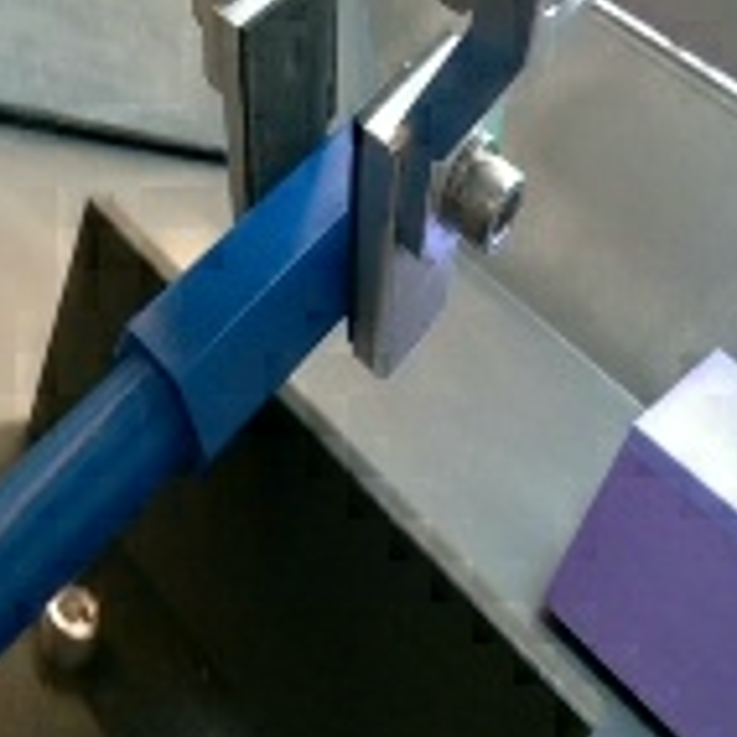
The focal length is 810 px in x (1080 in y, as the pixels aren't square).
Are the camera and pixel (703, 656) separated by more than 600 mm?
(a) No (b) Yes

(a) No

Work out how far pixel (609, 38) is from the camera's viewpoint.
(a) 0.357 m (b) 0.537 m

(b) 0.537 m

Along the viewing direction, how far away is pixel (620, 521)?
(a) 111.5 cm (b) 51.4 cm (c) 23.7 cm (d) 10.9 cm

(c) 23.7 cm

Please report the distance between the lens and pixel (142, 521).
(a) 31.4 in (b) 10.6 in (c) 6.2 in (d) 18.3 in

(c) 6.2 in

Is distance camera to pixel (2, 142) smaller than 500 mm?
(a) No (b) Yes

(b) Yes

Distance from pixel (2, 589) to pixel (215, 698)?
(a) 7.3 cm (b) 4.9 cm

(b) 4.9 cm

